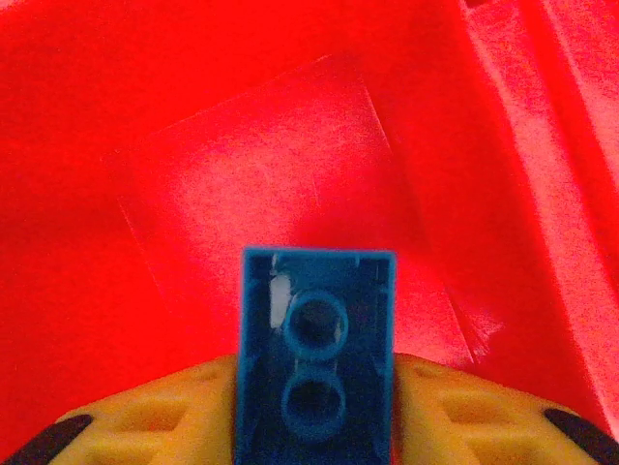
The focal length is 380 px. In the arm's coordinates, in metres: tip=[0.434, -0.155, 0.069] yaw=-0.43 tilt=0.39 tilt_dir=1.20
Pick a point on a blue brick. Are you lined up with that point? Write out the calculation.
Blue brick: at (317, 329)
Going straight down, the gripper lands at: (316, 373)
Gap right in the image ~ 0.001 m
Gap up in the image ~ 0.012 m
Image right, in the arm's axes = (cos(yaw), sin(yaw)) = (cos(-0.43), sin(-0.43)) = (0.909, -0.417)
Image up, in the arm's axes = (-sin(yaw), cos(yaw)) = (0.417, 0.909)
Move = gap right * image right + gap up * image up = 0.001 * (0.909, -0.417) + 0.012 * (0.417, 0.909) = (0.006, 0.010) m
Target = tip + move = (0.434, -0.155) + (0.006, 0.010) = (0.440, -0.145) m
Distance to move = sqrt(0.006**2 + 0.010**2) = 0.012 m
Lined up (within 0.02 m)? 0.012 < 0.02, so yes
